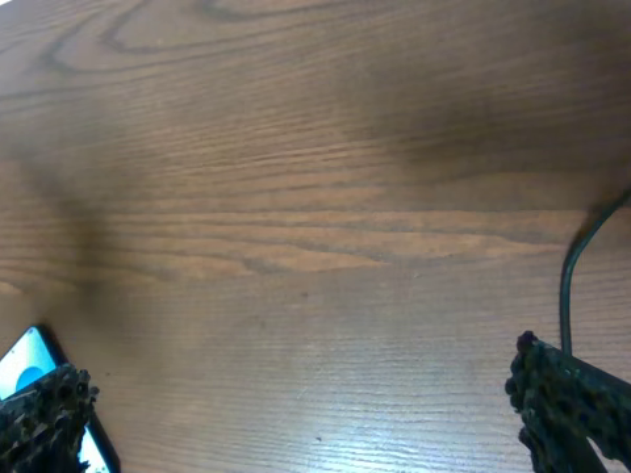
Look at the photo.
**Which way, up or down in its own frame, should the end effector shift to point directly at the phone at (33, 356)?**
Shift down.

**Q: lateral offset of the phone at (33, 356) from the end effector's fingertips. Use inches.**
That's 8.7 inches left.

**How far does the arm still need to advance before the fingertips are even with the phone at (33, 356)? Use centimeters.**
Looks like 22.1 centimeters.

